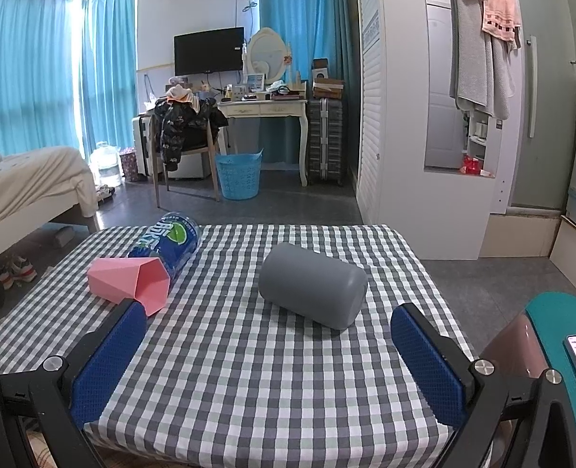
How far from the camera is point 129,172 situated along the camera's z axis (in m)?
2.677

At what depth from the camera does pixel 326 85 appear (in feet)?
6.996

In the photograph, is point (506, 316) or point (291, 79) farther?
point (291, 79)

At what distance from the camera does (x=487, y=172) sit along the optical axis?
3.767 feet

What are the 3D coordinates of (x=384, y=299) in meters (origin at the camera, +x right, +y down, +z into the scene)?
(0.120, 0.081, 0.346)

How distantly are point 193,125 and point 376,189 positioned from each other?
122.4cm

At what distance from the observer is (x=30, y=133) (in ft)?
6.938

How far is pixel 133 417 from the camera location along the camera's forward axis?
19.0 cm

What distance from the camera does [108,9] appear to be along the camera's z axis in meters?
2.294

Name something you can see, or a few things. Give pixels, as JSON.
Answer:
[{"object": "teal stool", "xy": [556, 326]}]

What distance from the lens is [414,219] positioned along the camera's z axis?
1274 millimetres

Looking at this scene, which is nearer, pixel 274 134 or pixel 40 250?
pixel 40 250

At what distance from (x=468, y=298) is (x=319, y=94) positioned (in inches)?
72.79

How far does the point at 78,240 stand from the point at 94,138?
2311 mm

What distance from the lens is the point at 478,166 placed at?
1144 millimetres

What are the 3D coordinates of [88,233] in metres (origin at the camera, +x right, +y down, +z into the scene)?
(-1.311, 0.012, 1.621)

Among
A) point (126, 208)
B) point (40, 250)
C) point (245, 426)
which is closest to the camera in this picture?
point (245, 426)

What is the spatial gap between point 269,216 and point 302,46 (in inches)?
66.45
